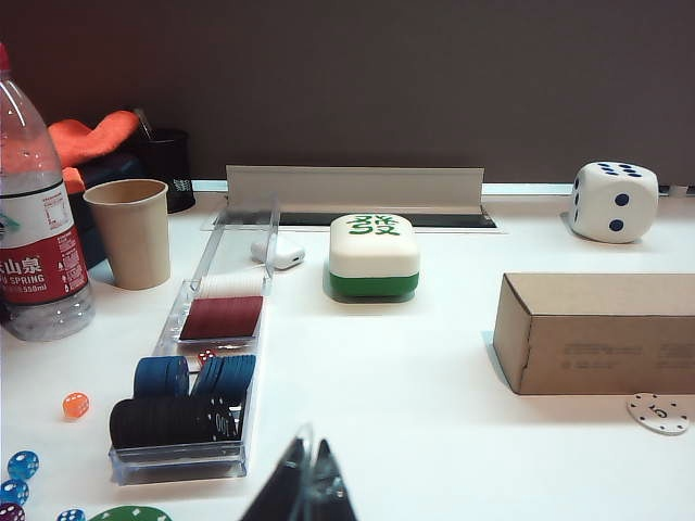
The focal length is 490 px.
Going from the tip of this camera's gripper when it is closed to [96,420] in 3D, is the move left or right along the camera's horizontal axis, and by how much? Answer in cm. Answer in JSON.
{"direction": "left", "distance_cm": 16.5}

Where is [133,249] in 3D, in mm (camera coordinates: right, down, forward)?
(-211, -12, 468)

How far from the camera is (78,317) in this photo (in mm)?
418

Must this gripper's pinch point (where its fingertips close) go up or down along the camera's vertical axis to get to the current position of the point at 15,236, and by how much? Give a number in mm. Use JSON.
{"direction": "up", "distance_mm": 57}

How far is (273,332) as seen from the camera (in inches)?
16.70

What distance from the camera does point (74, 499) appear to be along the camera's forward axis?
0.905 feet

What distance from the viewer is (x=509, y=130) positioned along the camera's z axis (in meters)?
0.71

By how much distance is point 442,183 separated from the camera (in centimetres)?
70.7

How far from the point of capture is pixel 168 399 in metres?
0.29

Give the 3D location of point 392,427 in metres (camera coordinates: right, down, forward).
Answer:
(0.024, 0.110, 0.328)

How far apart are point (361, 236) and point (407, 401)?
170 millimetres

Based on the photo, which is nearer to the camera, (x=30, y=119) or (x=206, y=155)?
(x=30, y=119)

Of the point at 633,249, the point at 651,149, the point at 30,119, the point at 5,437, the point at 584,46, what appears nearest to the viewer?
the point at 5,437

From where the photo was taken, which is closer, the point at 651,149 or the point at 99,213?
the point at 99,213

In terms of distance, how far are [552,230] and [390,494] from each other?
46.0 cm

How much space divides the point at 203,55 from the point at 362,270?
411mm

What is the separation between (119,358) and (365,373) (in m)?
0.19

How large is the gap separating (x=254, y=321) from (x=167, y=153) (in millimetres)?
373

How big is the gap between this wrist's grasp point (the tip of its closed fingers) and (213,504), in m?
0.22

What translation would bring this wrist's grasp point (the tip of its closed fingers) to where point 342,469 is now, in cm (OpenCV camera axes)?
(0.1, 8.7, 20.2)

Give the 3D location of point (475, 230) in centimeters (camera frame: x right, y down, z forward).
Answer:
(15.3, -4.0, 63.5)

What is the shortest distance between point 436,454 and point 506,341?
11.1 centimetres

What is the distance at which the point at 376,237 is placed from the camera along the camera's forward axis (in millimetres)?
461

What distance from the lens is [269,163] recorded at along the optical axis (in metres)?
0.74

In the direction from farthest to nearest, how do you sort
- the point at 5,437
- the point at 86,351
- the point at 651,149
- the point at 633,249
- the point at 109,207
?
the point at 651,149, the point at 633,249, the point at 109,207, the point at 86,351, the point at 5,437

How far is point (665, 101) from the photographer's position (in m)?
0.69

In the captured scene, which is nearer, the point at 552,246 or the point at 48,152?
the point at 48,152
